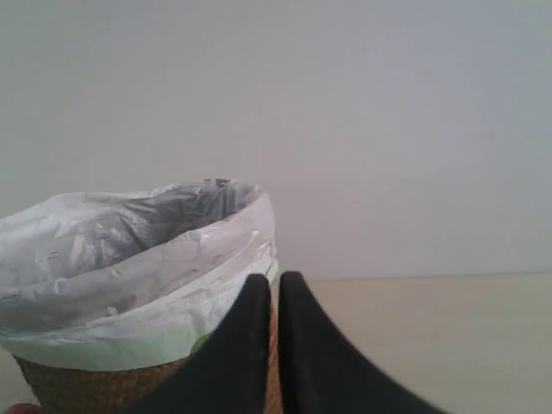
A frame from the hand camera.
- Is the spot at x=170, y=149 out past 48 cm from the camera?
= yep
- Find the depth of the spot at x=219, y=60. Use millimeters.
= 644
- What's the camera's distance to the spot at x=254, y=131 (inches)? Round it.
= 26
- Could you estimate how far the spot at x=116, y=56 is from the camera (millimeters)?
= 687
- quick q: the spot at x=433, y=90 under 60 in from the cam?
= yep
